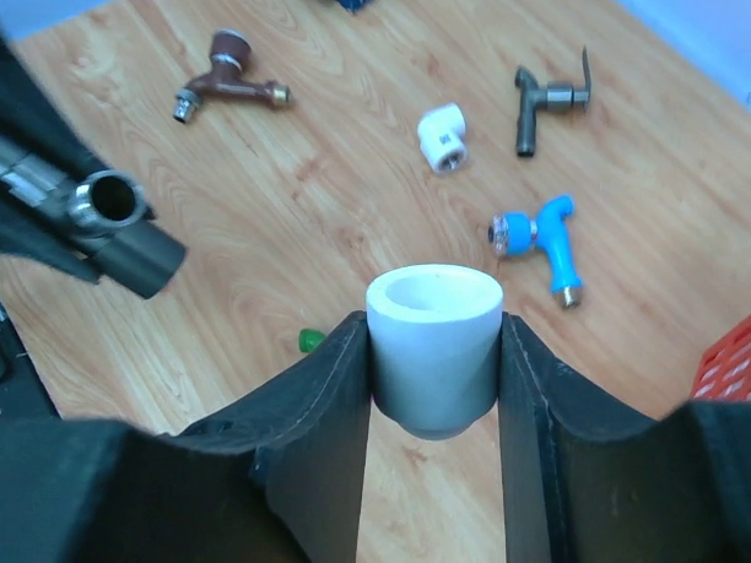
To reach the blue-handled faucet at column 519, row 232 from the image centre, should the gripper move towards or away from the image's left edge?
Away from.
Which half of the photo would you search to find the dark faucet at column 555, row 97, left or right?
Right.
